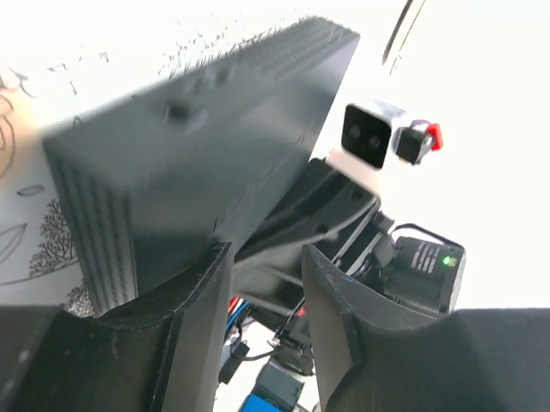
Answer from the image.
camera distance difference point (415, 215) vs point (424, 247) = 43.4 centimeters
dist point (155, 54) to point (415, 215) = 71.7 centimeters
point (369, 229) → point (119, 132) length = 19.1 centimeters
